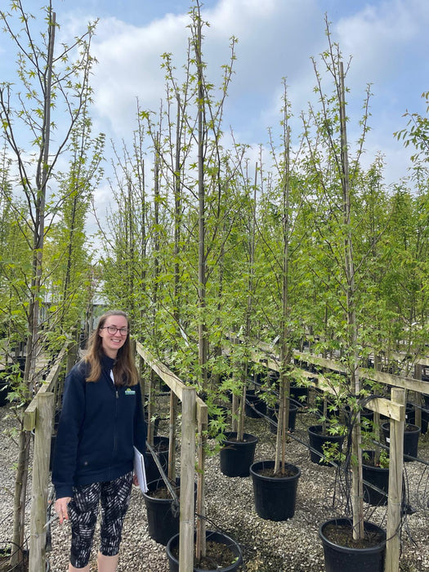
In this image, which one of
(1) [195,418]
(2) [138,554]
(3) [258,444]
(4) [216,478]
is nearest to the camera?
(1) [195,418]

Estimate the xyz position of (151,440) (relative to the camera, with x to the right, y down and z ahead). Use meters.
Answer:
(-0.81, 1.99, 4.98)

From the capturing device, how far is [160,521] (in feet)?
11.4

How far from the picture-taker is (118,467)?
254 centimetres

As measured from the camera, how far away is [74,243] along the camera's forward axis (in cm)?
647

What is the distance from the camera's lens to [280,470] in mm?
4219

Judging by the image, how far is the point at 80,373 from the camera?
2473 millimetres

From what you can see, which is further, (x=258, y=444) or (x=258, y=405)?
(x=258, y=405)

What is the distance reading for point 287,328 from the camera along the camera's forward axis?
4.31 meters

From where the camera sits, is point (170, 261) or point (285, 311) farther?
point (285, 311)

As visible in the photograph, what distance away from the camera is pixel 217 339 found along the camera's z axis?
115 inches

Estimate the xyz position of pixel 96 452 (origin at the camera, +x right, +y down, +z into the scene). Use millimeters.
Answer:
(-743, 1043, 2436)

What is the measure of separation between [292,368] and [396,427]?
1.50 m

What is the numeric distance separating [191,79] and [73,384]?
2401 millimetres

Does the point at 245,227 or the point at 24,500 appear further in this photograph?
the point at 245,227

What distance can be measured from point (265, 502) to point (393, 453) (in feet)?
5.54

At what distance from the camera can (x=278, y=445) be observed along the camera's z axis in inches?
163

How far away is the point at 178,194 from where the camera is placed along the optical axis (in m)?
3.25

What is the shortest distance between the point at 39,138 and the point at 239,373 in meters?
2.24

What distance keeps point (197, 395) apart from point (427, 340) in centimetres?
368

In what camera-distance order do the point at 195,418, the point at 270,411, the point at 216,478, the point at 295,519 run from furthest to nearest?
1. the point at 270,411
2. the point at 216,478
3. the point at 295,519
4. the point at 195,418

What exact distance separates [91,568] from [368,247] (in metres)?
4.61

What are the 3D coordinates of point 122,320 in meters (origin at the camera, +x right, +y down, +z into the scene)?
(-0.63, 0.24, 2.66)
